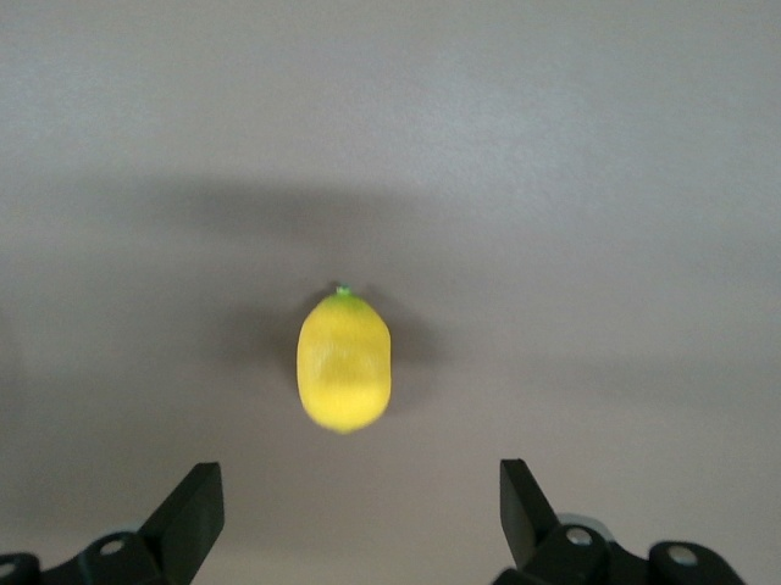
how long the lemon is? Tell me briefly.
=> At full length, the lemon measures close to 9.1 centimeters.
Would the lemon make it through a 8 centimeters-wide passage?
=> Yes.
